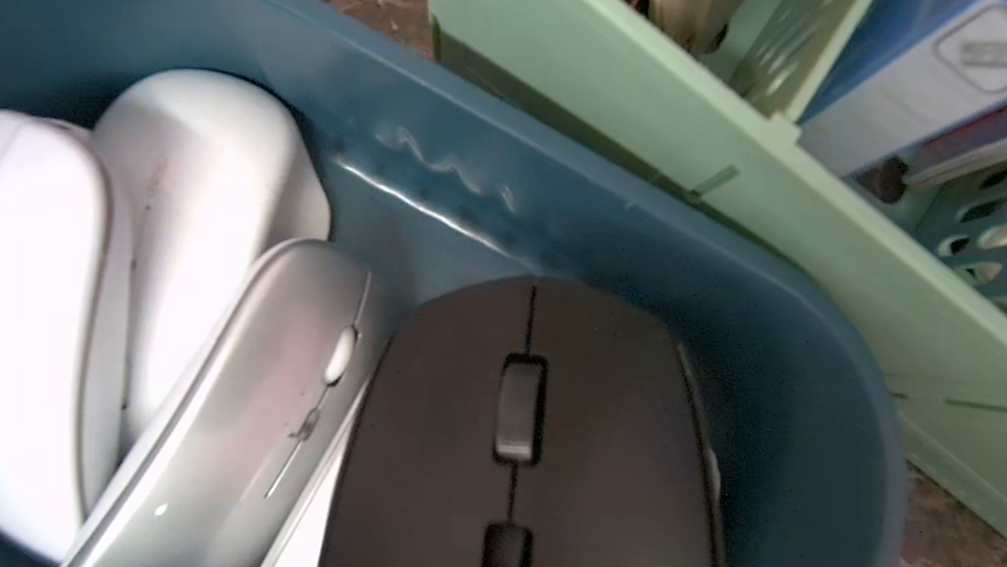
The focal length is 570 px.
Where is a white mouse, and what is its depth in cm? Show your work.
Pixel: (24, 233)
Edge pixels: (6, 536), (25, 115)
Size in pixels = sqrt((25 - 6)**2 + (536 - 115)**2) = 421 px
Actual size ~ 9.9 cm
Distance = focal length * actual size / size in pixels = 570 * 9.9 / 421 = 13.4 cm
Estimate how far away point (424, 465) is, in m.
0.077
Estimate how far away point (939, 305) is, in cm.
11.0
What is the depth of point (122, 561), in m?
0.135
